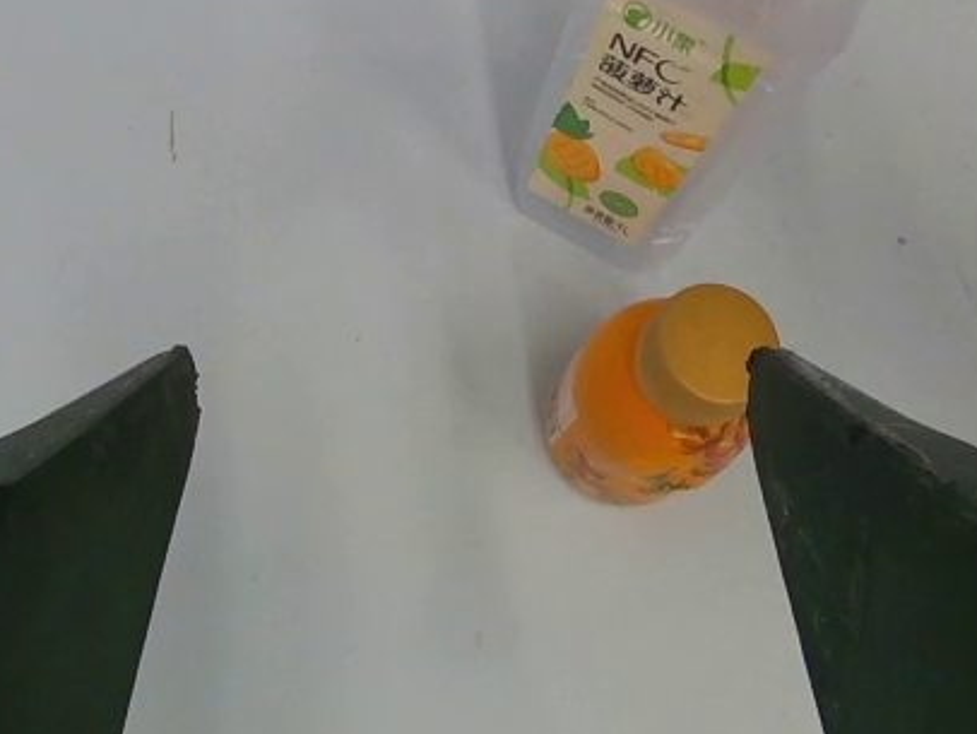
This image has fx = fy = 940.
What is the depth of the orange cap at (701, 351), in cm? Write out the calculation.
Physical size ≈ 4.3 cm
Edge pixels: (671, 416), (732, 288)
Size in pixels = √((732 − 671)² + (416 − 288)²) = 142 px
Depth = focal length × physical size ÷ size in pixels = 940 × 4.3 ÷ 142 = 28.5 cm
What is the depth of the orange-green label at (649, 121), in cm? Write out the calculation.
Physical size ≈ 5.1 cm
Edge pixels: (573, 77), (704, 153)
Size in pixels = √((704 − 573)² + (153 − 77)²) = 151 px
Depth = focal length × physical size ÷ size in pixels = 940 × 5.1 ÷ 151 = 31.7 cm
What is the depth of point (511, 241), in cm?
41.6
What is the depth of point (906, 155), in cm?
46.3
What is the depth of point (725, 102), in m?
0.291
